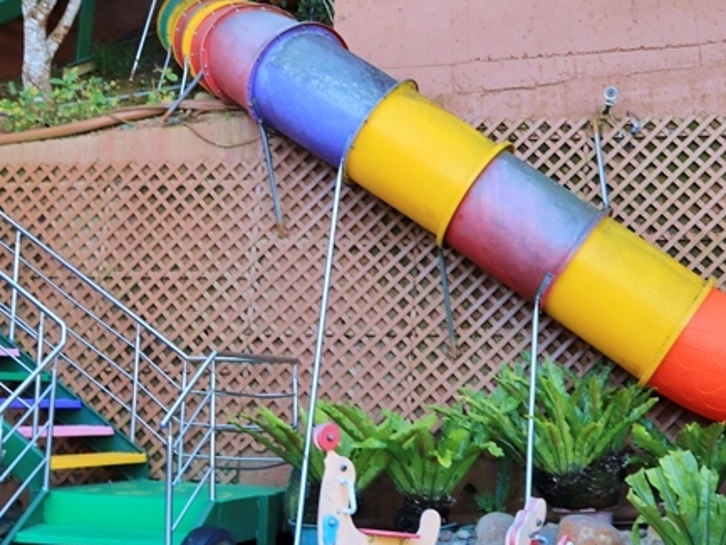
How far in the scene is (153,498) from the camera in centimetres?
686

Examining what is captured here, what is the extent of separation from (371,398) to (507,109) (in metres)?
2.23

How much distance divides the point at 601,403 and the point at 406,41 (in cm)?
314

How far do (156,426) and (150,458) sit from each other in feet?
0.79

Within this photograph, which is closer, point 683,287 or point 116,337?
point 683,287

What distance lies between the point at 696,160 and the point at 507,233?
1480mm

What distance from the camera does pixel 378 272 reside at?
8032mm

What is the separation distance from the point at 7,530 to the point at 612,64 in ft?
16.0

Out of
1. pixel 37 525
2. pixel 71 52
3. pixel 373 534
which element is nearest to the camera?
pixel 373 534

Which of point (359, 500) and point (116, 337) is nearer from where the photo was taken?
point (359, 500)

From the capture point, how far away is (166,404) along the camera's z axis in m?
8.46

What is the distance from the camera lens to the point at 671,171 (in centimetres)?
756

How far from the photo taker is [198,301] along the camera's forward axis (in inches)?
334

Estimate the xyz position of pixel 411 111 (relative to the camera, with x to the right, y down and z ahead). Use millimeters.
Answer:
(321, -1064, 7492)

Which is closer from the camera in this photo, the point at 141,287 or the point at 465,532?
the point at 465,532

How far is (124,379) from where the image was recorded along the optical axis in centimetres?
862

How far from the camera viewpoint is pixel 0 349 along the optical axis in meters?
8.19

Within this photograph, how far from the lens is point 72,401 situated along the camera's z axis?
26.7ft

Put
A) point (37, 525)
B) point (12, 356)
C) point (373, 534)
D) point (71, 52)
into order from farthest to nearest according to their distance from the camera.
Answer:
1. point (71, 52)
2. point (12, 356)
3. point (37, 525)
4. point (373, 534)

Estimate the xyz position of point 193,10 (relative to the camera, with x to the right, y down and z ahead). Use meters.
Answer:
(-1.33, -2.06, 8.99)

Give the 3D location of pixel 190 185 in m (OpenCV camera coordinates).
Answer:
(-1.28, -0.66, 8.63)

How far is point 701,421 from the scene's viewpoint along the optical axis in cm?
709

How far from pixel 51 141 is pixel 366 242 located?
274 centimetres
